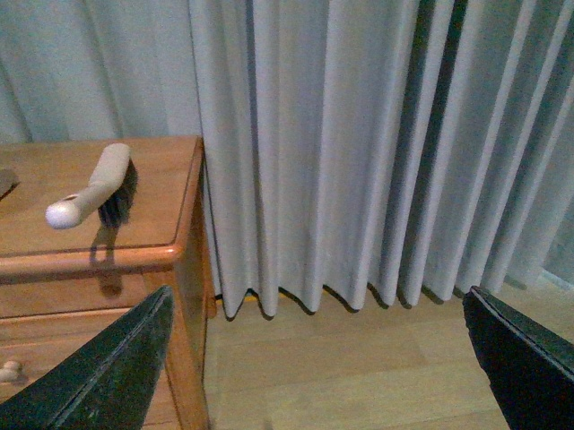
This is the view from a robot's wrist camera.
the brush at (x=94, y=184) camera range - 0.379 metres
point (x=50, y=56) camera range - 0.637 metres
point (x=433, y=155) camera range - 0.815 metres
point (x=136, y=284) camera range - 0.436 metres
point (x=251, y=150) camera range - 0.788 metres
